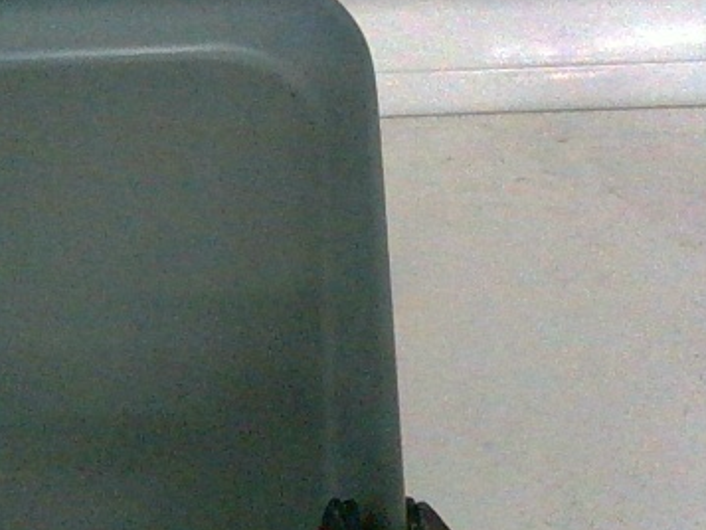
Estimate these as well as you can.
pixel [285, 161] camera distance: 14.5 cm
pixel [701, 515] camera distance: 21.0 cm
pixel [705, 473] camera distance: 21.9 cm
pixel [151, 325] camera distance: 12.3 cm
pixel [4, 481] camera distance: 10.7 cm
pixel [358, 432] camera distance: 10.4 cm
